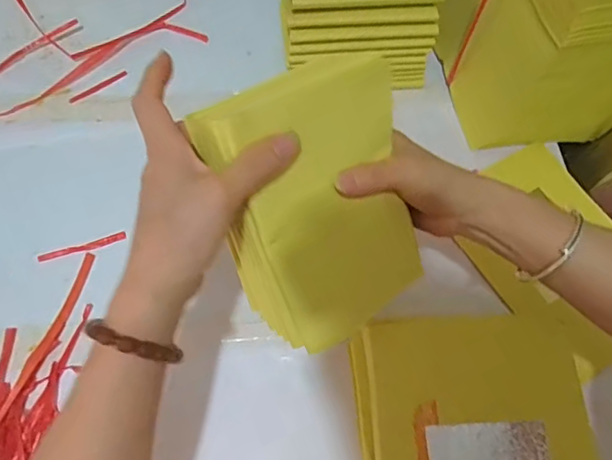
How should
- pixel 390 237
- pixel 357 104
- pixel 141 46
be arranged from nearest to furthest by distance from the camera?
pixel 357 104, pixel 390 237, pixel 141 46

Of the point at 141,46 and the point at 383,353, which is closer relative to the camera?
the point at 383,353

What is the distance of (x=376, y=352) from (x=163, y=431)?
0.20 meters

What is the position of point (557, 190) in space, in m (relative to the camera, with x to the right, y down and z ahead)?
(0.278, -0.044, 0.560)

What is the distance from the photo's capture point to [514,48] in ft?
1.64

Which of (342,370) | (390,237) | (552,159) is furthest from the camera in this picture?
(552,159)

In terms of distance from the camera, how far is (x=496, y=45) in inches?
20.58

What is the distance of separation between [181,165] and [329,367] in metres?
0.27

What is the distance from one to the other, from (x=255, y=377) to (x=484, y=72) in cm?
40.2

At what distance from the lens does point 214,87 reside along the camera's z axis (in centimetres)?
58.1

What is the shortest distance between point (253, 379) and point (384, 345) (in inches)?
5.65

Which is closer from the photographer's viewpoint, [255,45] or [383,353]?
[383,353]

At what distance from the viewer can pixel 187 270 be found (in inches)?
10.08

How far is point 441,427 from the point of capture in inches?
14.70

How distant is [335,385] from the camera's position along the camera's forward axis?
47.1 centimetres

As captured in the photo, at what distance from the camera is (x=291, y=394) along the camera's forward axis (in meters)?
0.47

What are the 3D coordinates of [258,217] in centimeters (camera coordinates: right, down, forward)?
(-2.7, -0.7, 29.4)

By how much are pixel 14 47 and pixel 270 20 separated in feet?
1.05

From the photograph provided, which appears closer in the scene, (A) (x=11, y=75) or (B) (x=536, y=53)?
(B) (x=536, y=53)

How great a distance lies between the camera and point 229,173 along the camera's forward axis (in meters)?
0.26

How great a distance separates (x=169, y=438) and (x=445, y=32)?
1.761 ft

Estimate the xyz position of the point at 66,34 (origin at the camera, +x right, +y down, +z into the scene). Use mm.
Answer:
(-298, -243, 631)

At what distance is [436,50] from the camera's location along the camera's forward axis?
0.64 meters
